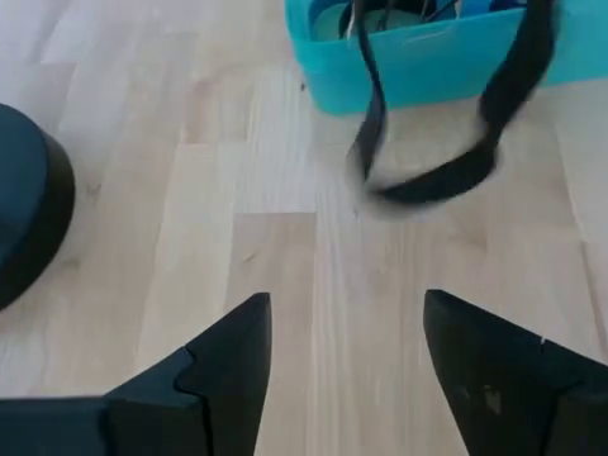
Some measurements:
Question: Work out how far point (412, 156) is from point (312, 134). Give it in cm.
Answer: 6.3 cm

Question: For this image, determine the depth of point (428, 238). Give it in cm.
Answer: 22.3 cm

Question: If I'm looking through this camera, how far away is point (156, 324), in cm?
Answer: 22.5 cm

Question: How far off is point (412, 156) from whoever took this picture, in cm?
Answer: 24.4 cm

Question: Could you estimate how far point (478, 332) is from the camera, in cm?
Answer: 7.8 cm

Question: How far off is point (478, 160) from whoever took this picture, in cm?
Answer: 23.7 cm

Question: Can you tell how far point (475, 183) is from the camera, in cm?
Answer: 23.2 cm

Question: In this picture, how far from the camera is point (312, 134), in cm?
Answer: 25.9 cm

